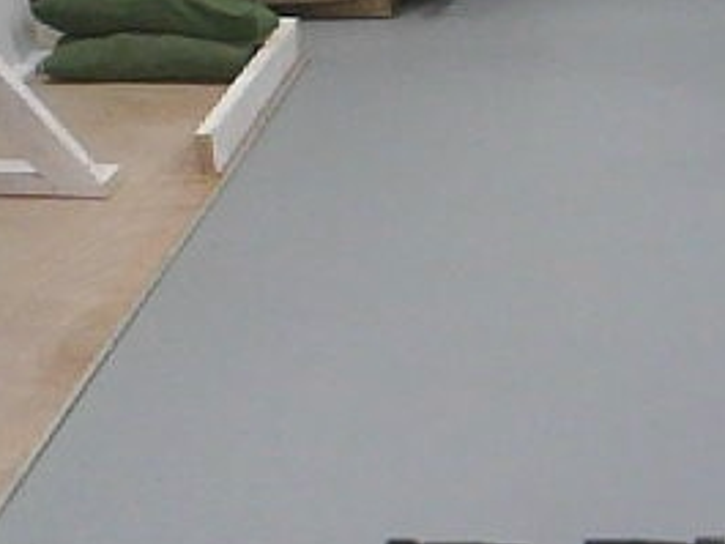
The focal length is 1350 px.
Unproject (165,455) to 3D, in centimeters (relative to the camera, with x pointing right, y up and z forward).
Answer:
(-24.0, -22.7, 172.5)

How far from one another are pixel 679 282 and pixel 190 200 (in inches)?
33.37

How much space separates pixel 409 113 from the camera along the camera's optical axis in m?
2.688

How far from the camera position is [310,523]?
1580mm

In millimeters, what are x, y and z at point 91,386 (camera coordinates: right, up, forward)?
(-356, -154, 1878)

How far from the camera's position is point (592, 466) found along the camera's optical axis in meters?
1.626

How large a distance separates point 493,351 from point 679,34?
4.703ft

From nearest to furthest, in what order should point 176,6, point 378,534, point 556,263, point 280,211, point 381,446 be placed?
1. point 378,534
2. point 381,446
3. point 556,263
4. point 280,211
5. point 176,6

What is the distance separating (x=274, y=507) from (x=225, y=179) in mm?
949

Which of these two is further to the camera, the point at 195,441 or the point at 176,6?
the point at 176,6

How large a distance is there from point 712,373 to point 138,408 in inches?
29.94

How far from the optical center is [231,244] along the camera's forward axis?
2230mm

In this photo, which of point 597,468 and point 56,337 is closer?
point 597,468

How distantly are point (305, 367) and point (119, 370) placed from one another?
9.87 inches

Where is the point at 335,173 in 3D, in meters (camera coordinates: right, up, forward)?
(-0.048, 0.177, 2.456)

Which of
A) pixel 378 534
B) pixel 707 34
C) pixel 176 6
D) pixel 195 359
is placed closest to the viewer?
pixel 378 534

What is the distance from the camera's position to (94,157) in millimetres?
2538

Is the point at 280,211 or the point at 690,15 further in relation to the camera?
the point at 690,15

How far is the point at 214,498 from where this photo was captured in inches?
64.46

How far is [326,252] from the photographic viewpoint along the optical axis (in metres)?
2.179

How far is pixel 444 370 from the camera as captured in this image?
184.5 centimetres

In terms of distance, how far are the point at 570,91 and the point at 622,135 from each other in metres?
0.264

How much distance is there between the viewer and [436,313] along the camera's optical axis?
1.988 meters
